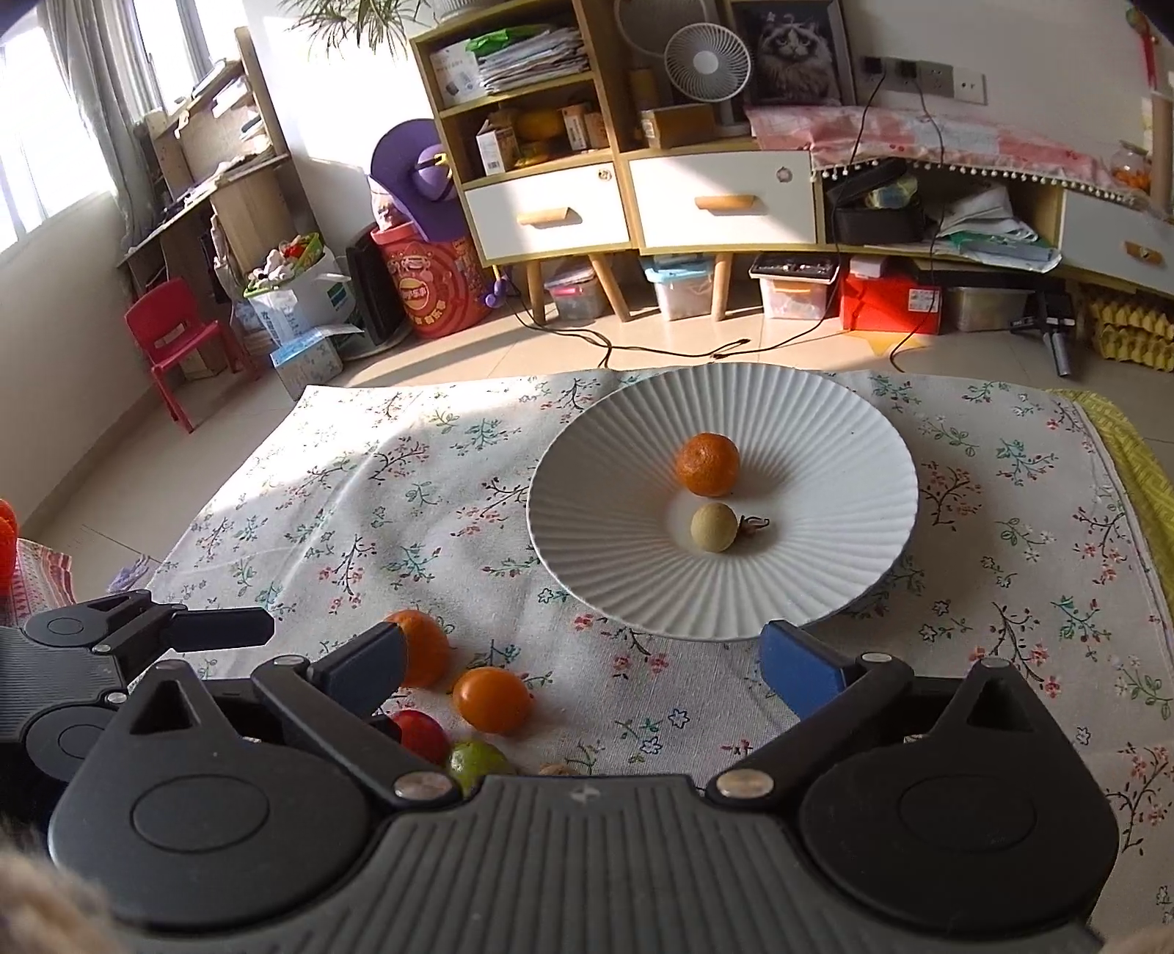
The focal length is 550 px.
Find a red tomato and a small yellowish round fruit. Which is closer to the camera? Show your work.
Red tomato: at (422, 733), depth ≈ 22.5 cm
Small yellowish round fruit: at (715, 525), depth ≈ 27.8 cm
Depths: 22.5 < 27.8
Closer: red tomato
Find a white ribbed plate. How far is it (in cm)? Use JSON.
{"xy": [825, 465], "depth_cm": 29.3}
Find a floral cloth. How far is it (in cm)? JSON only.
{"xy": [381, 501], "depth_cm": 39.5}
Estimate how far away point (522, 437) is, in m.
0.408
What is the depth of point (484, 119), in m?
1.030
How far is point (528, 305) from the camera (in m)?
1.326
